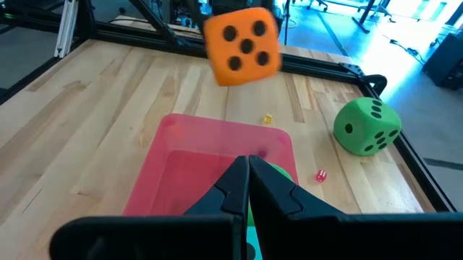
**Compare the depth of the bright green die at pixel <367, 121> and the orange die at pixel <240, 31>; which is closer to the camera?**
orange die

